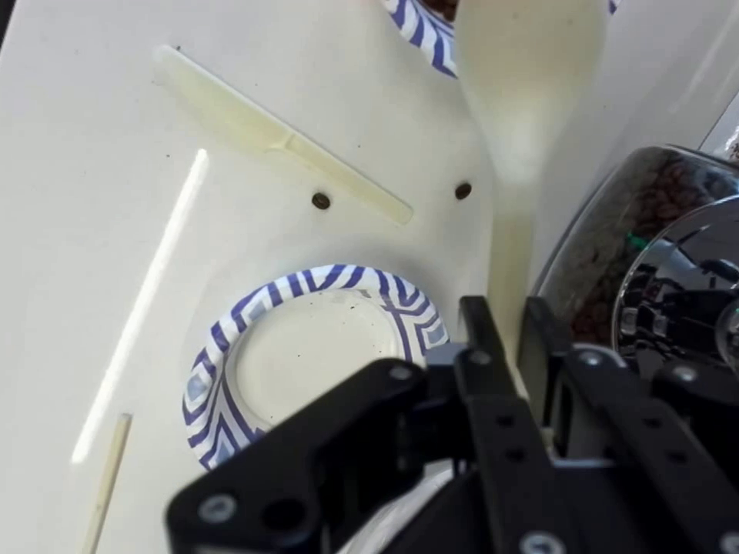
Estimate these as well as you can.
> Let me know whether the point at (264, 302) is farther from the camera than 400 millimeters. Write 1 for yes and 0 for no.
0
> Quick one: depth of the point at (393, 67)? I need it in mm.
291 millimeters.
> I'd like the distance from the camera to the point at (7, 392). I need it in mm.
294 millimeters.
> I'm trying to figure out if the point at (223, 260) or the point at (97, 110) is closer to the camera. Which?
The point at (97, 110).
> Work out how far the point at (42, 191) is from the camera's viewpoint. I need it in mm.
263 millimeters.
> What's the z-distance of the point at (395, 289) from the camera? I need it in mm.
300 millimeters.
